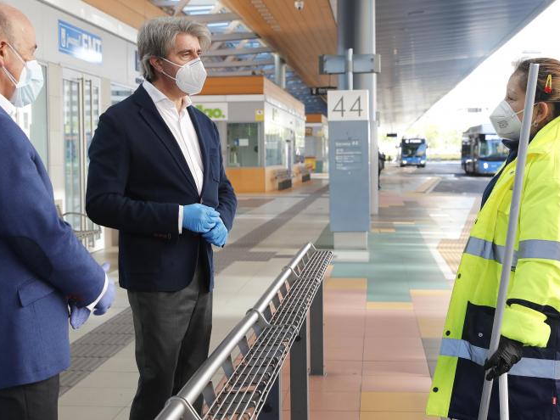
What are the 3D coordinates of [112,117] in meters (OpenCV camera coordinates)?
(-0.55, -0.31, 2.65)

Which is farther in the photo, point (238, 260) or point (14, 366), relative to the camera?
point (238, 260)

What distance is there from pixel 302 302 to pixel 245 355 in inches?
34.9

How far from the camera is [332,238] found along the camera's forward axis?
12.2 meters

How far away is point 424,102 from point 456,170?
52.3 ft

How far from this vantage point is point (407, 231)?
1341 centimetres

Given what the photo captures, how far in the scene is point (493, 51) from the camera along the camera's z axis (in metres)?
32.5

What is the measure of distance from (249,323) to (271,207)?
16181mm

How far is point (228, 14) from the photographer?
70.9 ft

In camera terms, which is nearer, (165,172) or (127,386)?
(165,172)

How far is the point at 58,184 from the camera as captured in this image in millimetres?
9593

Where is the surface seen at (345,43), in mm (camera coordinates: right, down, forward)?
(1036, -2620, 12609)

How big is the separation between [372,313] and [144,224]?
422 centimetres

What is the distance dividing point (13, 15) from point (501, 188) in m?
1.45

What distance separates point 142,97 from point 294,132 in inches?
1241

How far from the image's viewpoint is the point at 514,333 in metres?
2.15

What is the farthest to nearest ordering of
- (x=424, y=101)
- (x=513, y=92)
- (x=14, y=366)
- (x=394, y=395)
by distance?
(x=424, y=101)
(x=394, y=395)
(x=513, y=92)
(x=14, y=366)

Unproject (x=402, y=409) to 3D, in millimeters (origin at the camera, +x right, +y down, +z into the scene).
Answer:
(633, 1029, 4128)

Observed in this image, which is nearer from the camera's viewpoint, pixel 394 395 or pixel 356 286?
pixel 394 395

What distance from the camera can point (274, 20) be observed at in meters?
21.5

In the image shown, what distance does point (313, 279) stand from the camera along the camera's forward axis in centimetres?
395

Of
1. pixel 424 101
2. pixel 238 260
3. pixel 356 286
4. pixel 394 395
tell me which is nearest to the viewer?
pixel 394 395

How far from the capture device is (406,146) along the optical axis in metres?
60.5
